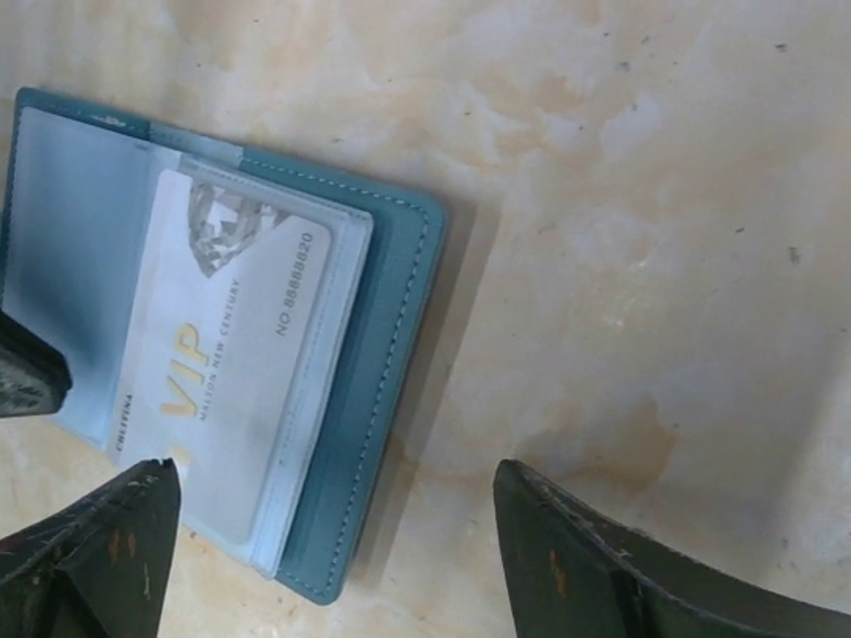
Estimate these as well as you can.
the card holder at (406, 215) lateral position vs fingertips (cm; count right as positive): 1.6
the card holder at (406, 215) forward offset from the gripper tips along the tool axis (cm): 4.1
